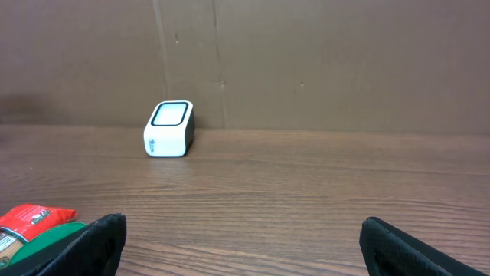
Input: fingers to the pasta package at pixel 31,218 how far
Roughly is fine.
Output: 365 mm
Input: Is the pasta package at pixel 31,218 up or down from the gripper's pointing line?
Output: down
